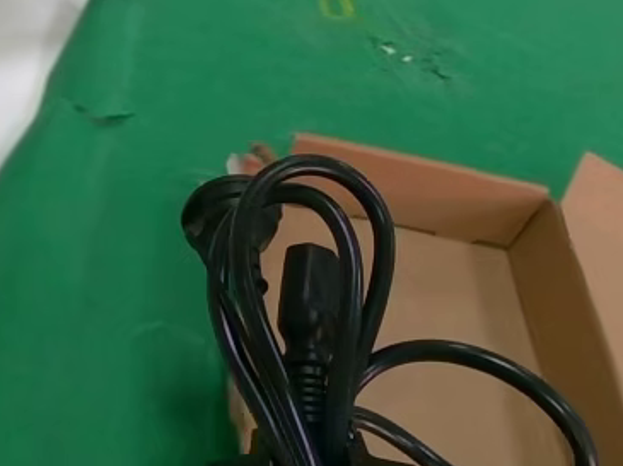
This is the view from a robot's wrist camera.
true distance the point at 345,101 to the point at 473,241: 14.2 centimeters
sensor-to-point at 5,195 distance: 35.8 centimeters
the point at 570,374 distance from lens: 39.9 centimeters
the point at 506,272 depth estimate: 45.9 centimeters
